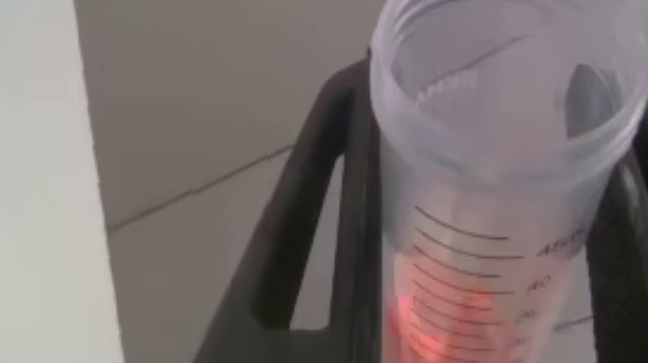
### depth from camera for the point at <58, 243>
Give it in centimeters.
It's 38.6 centimeters away.

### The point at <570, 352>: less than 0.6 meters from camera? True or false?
False

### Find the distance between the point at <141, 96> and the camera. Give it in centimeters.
It's about 128.3 centimeters away.

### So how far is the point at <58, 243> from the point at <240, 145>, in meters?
I'd say 0.857 meters.

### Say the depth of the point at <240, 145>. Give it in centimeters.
That's 123.8 centimeters.

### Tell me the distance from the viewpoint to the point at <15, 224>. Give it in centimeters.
That's 36.9 centimeters.

